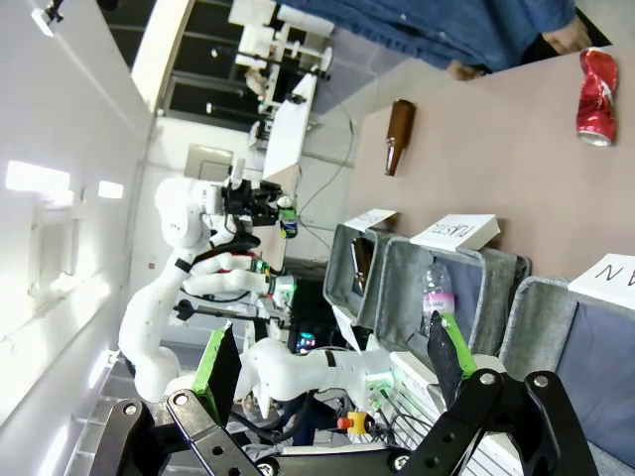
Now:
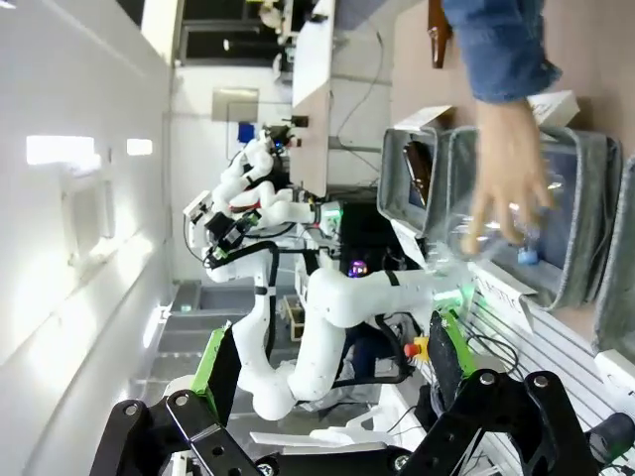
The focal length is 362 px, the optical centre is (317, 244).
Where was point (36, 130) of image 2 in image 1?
[21, 156]
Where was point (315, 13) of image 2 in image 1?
[295, 93]
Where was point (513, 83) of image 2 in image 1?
moved
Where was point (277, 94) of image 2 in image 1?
[250, 160]
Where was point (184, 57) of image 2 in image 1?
[167, 107]
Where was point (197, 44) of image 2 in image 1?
[182, 97]
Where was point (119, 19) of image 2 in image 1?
[113, 58]
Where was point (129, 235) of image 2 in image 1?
[88, 275]
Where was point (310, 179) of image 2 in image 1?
[268, 251]
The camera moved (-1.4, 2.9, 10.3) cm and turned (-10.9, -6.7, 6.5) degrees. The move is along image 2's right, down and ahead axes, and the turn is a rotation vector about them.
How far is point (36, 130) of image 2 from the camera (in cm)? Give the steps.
Same point in image 1: (21, 156)
Lens distortion: too large to triangulate
Estimated depth ≈ 167.4 cm
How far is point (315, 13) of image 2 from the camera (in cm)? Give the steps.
Same point in image 1: (295, 93)
Lens distortion: too large to triangulate
Estimated depth ≈ 175.1 cm
